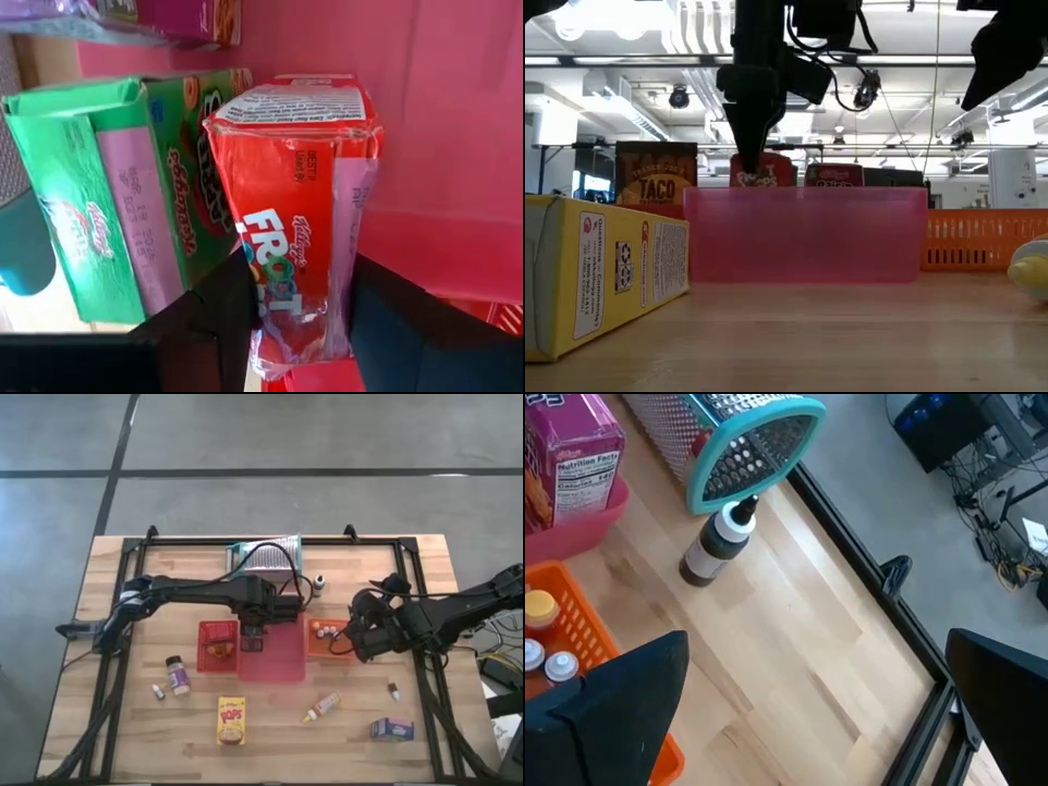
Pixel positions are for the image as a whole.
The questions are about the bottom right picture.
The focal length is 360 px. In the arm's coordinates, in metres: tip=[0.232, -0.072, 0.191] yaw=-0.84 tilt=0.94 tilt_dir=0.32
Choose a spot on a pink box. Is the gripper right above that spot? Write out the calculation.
Pink box: at (556, 459)
Where the gripper would land: (677, 719)
Error right in the picture: about -0.105 m
Error up in the picture: about 0.109 m
Picture right, in the arm's axes = (cos(yaw), sin(yaw)) = (cos(-0.84), sin(-0.84)) = (0.667, -0.745)
Picture up, in the arm's axes = (-sin(yaw), cos(yaw)) = (0.745, 0.667)
Move = error right * picture right + error up * picture up = -0.105 * (0.667, -0.745) + 0.109 * (0.745, 0.667) = (0.011, 0.151) m
Goal = tip + move = (0.232, -0.072) + (0.011, 0.151) = (0.243, 0.079) m
Length of the move = sqrt(0.011^2 + 0.151^2) = 0.151 m
Lined up (within 0.02 m)? 0.151 >= 0.02, so no
